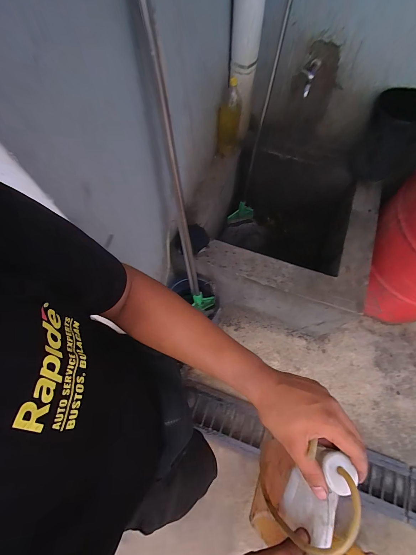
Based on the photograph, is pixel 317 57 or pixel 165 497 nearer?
pixel 165 497

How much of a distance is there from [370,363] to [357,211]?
81.9cm

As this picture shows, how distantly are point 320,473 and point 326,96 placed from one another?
141.5 cm

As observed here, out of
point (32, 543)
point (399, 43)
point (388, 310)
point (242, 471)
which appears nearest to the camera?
point (32, 543)

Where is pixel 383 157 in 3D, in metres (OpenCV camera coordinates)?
(0.764, -0.521, 1.136)

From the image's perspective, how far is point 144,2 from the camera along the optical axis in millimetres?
468

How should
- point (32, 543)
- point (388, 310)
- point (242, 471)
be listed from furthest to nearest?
point (388, 310), point (242, 471), point (32, 543)

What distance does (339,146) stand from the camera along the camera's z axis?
1272 millimetres

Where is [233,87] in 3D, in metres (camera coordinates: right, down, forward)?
(0.104, -0.774, 1.063)

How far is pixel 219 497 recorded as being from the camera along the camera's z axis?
1197 mm

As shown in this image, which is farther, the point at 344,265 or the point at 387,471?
the point at 387,471

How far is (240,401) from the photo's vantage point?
136.9 centimetres

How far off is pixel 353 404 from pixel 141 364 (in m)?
1.263

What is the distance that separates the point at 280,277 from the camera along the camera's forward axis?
1.080 meters

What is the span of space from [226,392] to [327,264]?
0.906 metres

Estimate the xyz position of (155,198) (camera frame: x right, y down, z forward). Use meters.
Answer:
(-0.201, -0.300, 0.996)

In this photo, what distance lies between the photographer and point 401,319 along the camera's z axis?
143.2 centimetres

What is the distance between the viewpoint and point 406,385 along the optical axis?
4.445 feet

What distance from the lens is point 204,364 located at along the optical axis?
34.0 cm

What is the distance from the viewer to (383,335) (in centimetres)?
145.7

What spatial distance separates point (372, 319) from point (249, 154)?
1163 mm

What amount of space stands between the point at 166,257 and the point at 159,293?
0.832 m
